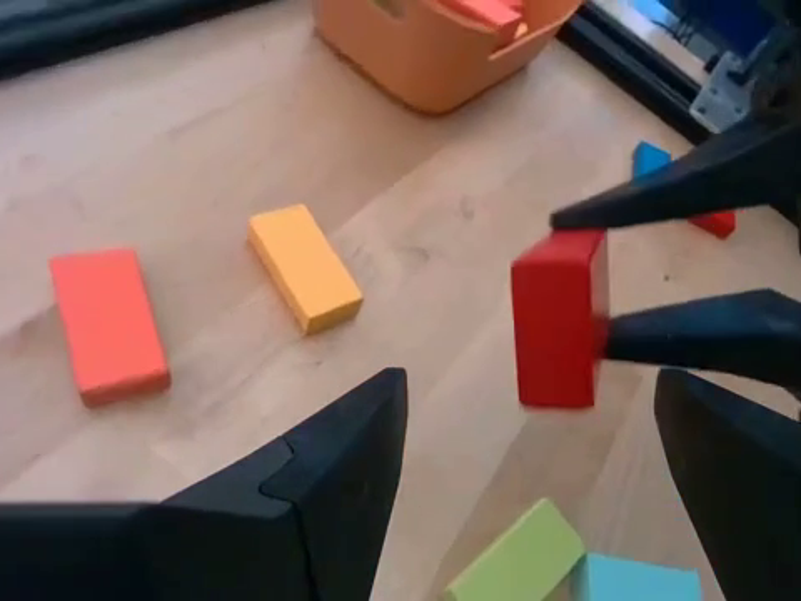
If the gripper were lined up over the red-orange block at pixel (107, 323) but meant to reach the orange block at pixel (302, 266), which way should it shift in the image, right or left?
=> Right.
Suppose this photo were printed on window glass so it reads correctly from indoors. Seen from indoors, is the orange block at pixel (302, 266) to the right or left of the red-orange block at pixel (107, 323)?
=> Right.
